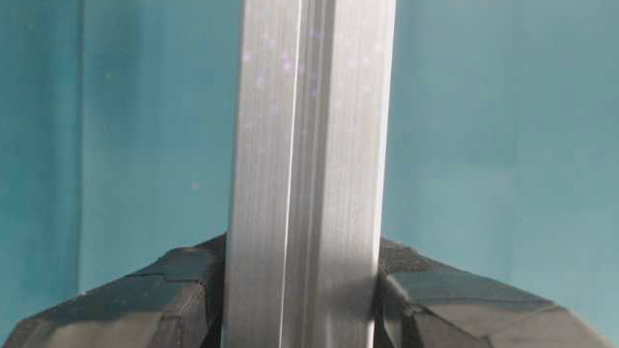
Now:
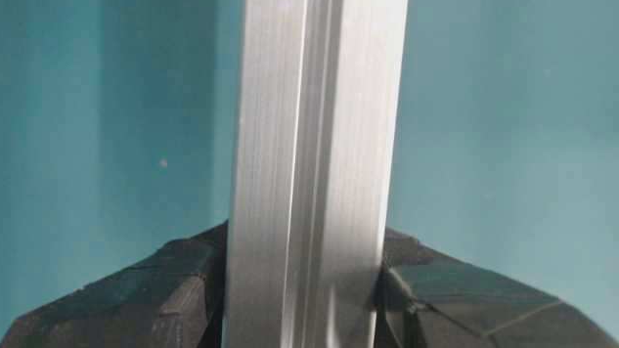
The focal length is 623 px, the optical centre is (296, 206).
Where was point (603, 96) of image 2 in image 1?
[469, 180]
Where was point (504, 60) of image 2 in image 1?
[407, 160]
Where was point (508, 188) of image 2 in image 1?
[416, 236]
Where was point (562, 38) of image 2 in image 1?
[441, 147]
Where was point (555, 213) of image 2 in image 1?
[447, 251]
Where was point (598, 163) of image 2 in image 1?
[470, 220]
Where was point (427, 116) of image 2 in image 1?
hidden
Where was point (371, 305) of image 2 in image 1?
moved
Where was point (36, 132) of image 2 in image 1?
[131, 208]
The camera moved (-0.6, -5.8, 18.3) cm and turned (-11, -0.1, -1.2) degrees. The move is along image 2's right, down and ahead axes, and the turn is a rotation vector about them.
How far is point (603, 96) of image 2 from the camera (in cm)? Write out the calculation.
Same point in image 1: (469, 180)
Lens distortion: small
With the camera's turn undone = (469, 180) rotated by (11, 0.1, 1.2) degrees = (477, 61)
Disparity in x = 477 - 603 = -126 px
Pixels from centre = 477 - 296 = 181 px
Depth = (focal length × move right - pixels from centre × move ahead) / disparity = (623 × (-0.6) - 181 × 18.3) / (-126) = (-373.8 - 3312.3) / (-126) = -3686.1 / (-126) = 29.3 cm
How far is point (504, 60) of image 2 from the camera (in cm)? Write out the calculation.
Same point in image 1: (407, 160)
Lens distortion: small
With the camera's turn undone = (407, 160) rotated by (11, 0.1, 1.2) degrees = (414, 39)
Disparity in x = 414 - 504 = -90 px
Pixels from centre = 414 - 296 = 118 px
Depth = (focal length × move right - pixels from centre × move ahead) / disparity = (623 × (-0.6) - 118 × 18.3) / (-90) = (-373.8 - 2159.4) / (-90) = -2533.2 / (-90) = 28.1 cm
